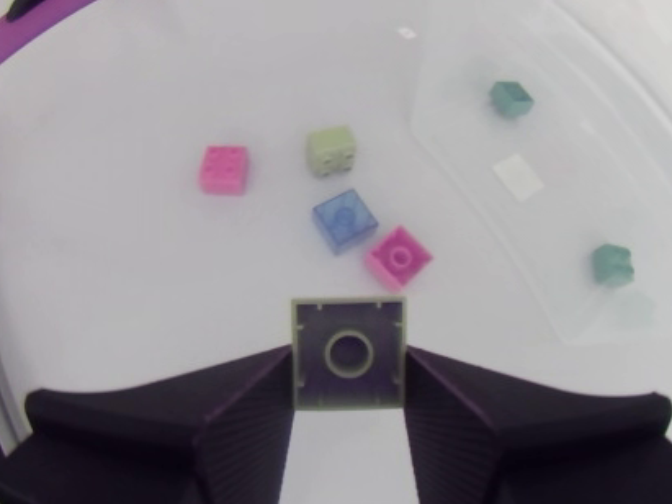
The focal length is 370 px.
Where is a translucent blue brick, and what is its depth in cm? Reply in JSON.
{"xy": [345, 223], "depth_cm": 24.2}
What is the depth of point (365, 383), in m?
0.10
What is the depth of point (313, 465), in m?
0.20
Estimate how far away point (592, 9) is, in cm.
42.6
